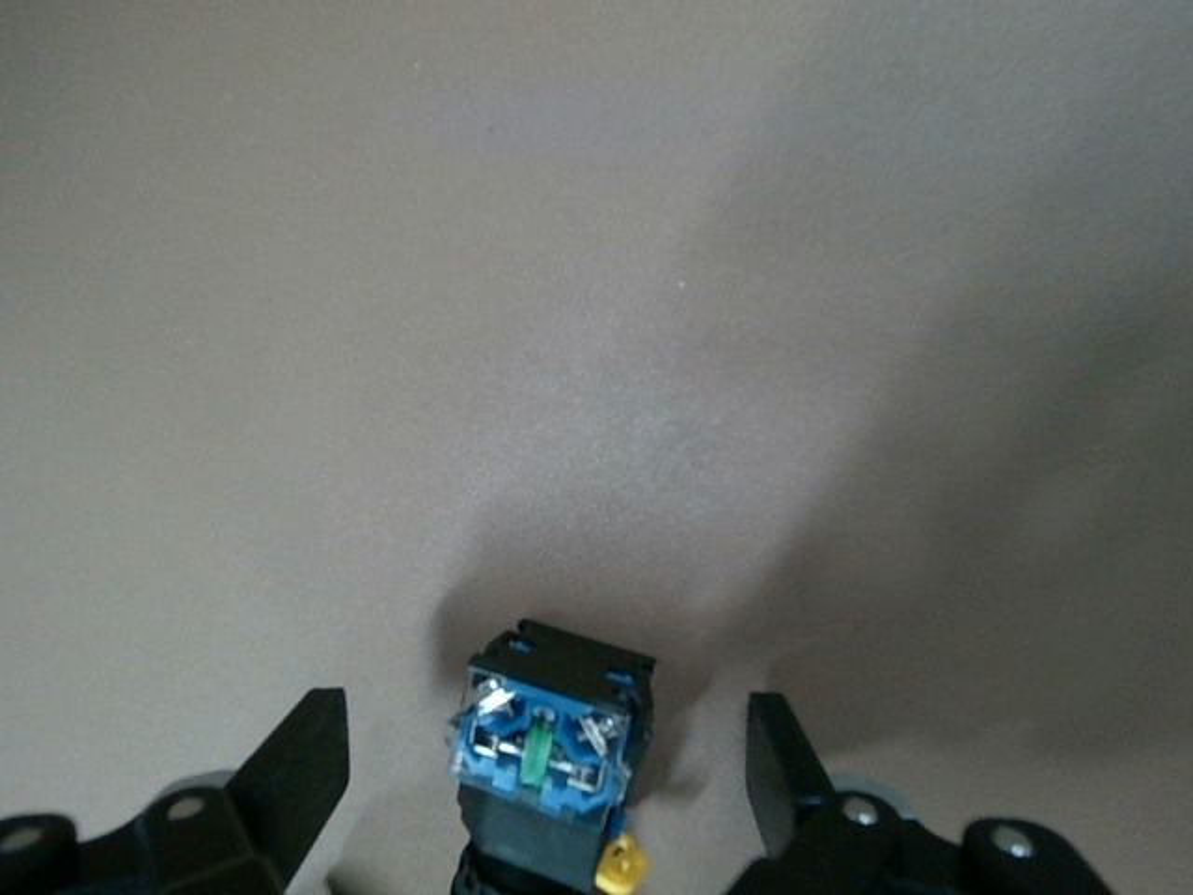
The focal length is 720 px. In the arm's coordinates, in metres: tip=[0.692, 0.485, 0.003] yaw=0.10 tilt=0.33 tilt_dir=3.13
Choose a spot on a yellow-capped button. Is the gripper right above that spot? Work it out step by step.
Yellow-capped button: pixel (623, 866)
Where the gripper would land: (553, 713)
Gap right in the image ~ 0.022 m
Gap up in the image ~ -0.020 m
Image right, in the arm's axes = (cos(yaw), sin(yaw)) = (cos(0.10), sin(0.10)) = (0.995, 0.100)
Image up, in the arm's axes = (-sin(yaw), cos(yaw)) = (-0.100, 0.995)
Move = gap right * image right + gap up * image up = 0.022 * (0.995, 0.100) + (-0.020) * (-0.100, 0.995) = (0.024, -0.018) m
Target = tip + move = (0.692, 0.485) + (0.024, -0.018) = (0.716, 0.467) m
Distance to move = sqrt(0.024**2 + (-0.018)**2) = 0.030 m
Lined up (within 0.02 m)? 0.030 >= 0.02, so no
